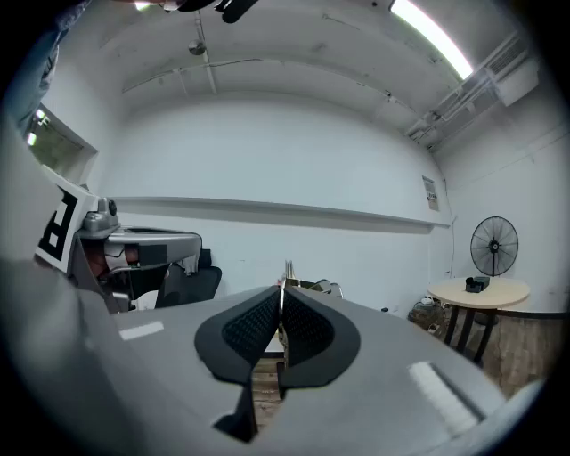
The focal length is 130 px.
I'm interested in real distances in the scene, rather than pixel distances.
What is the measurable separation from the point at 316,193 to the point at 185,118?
68.64 inches

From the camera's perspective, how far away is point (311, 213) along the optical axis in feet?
4.186

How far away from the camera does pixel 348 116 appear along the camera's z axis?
140.4 centimetres

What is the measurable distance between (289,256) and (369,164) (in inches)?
52.61

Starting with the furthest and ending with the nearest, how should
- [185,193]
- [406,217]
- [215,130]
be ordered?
[406,217]
[215,130]
[185,193]

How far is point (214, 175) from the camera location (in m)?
1.036

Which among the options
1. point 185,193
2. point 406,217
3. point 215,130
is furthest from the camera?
point 406,217

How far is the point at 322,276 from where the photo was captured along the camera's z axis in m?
1.186

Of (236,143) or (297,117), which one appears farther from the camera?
(297,117)

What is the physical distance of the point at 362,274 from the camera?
1.243 m

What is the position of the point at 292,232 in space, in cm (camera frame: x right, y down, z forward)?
(6.8, 4.6, 122.2)

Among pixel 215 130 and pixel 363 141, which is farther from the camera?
pixel 363 141

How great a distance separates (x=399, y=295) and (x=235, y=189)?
218.8cm

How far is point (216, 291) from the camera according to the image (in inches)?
41.22

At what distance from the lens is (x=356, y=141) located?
132.8cm

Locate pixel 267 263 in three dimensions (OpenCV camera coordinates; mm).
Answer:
(-153, 317, 1145)

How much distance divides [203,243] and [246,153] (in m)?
0.902

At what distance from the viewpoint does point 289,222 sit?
123.3cm

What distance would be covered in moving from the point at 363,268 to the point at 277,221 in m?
1.020

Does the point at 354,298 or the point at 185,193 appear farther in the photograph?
the point at 354,298

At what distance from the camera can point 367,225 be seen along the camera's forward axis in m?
1.343

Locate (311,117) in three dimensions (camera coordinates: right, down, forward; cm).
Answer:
(30.7, -129.3, 130.1)

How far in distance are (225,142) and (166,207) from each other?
0.875 m
